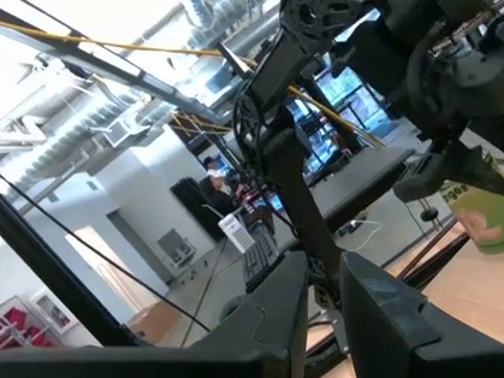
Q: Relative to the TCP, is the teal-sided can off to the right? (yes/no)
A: yes
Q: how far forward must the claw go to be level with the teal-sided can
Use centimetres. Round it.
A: 28 centimetres
